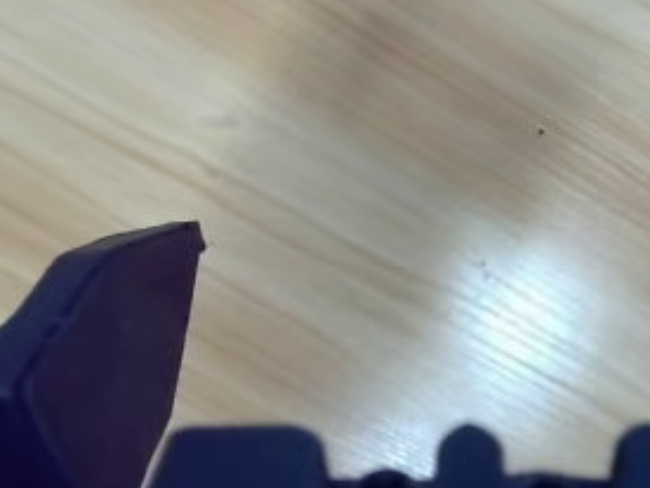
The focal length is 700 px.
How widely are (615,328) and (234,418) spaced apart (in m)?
0.156

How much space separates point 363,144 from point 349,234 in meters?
0.035

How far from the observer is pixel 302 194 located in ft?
0.920

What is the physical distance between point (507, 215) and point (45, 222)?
0.586ft

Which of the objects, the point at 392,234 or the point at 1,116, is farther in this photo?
the point at 1,116

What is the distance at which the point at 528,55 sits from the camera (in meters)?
0.265

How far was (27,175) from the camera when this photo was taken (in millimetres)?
297

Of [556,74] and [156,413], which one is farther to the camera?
[556,74]

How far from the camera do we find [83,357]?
8.7cm

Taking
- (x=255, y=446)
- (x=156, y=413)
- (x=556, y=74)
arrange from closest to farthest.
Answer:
(x=255, y=446)
(x=156, y=413)
(x=556, y=74)

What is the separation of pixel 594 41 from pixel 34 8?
214mm

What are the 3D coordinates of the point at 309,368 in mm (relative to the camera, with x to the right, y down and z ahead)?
(-6, 50, 283)

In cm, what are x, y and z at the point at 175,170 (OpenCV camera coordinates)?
(-5.6, -2.8, 28.8)

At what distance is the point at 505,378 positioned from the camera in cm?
27.1

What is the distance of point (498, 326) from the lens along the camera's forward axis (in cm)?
27.1

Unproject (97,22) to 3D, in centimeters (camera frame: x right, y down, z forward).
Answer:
(-8.4, -8.4, 29.0)

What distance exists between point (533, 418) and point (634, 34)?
0.518ft

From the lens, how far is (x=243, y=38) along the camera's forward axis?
281 millimetres

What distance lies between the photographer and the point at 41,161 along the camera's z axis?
296 millimetres

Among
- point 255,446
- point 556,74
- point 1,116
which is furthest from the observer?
point 1,116

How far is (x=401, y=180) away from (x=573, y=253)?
7.4cm

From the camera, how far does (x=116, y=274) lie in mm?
95
